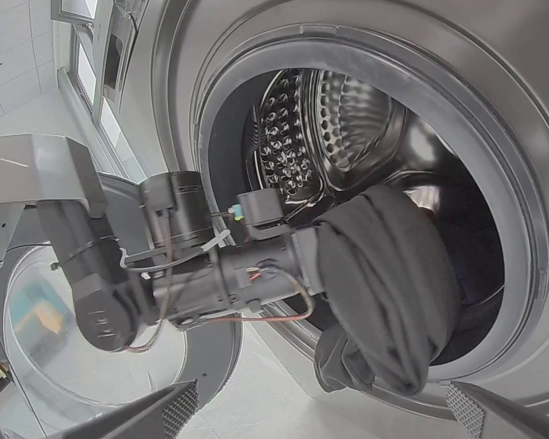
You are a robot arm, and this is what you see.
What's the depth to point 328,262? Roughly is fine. 19 centimetres
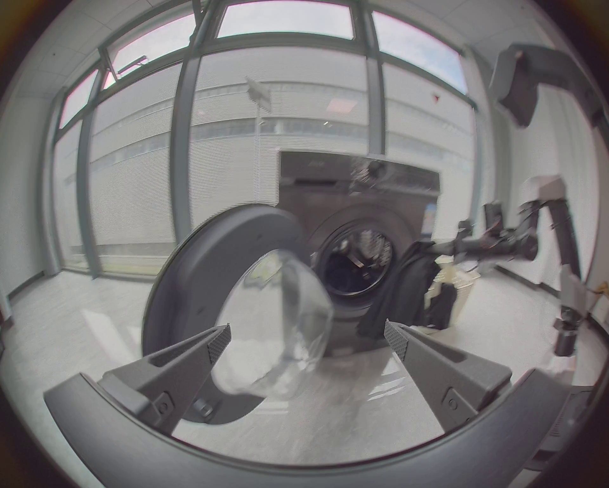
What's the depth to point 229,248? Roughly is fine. 20 centimetres
